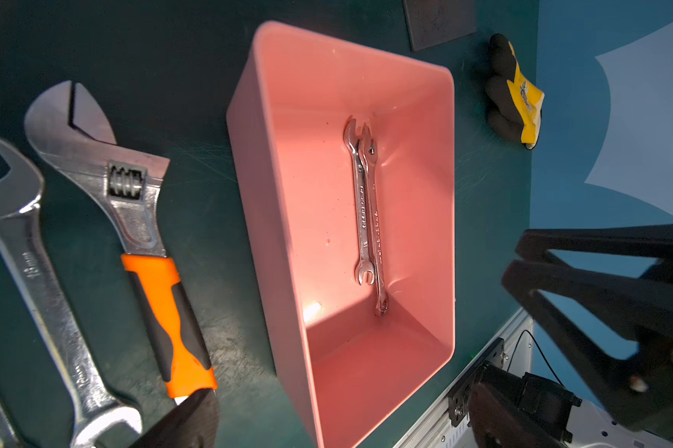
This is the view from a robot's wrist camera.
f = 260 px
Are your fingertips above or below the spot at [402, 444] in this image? The fingertips appear above the spot at [402, 444] in the image.
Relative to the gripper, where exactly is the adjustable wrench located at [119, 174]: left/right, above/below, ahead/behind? The fingertips need to go 4.8 in to the left, 2.0 in up and 3.0 in forward.
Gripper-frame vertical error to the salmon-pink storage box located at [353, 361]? The TCP, moving up or down in the gripper's own frame to center on the salmon-pink storage box located at [353, 361], needs to go 5.0 in down.
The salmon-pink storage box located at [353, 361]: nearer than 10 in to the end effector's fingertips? yes
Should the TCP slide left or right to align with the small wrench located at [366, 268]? Right, that's it.
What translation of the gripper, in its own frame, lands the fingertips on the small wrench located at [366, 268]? In the end effector's own frame, reaching the small wrench located at [366, 268] takes a move of 0.8 in to the right, 2.6 in down and 6.5 in forward.
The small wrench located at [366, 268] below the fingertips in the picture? No.
